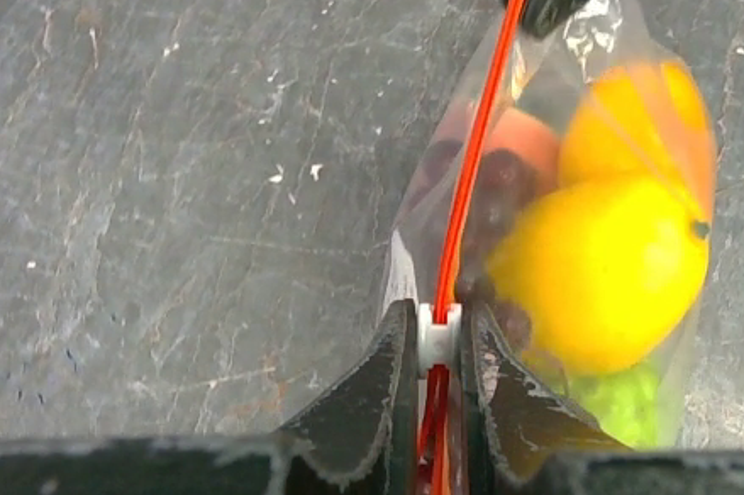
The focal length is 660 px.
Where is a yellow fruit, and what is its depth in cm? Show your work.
Location: (600, 261)
Edge pixels: (524, 309), (707, 227)
Span in the image = sqrt((707 - 524)^2 + (309 - 227)^2) = 201 px
Actual span: about 6.5 cm
Depth = focal length * actual span / span in the image = 660 * 6.5 / 201 = 21.3 cm
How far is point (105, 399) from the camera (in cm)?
37.1
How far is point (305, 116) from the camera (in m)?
0.421
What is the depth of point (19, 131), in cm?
43.3
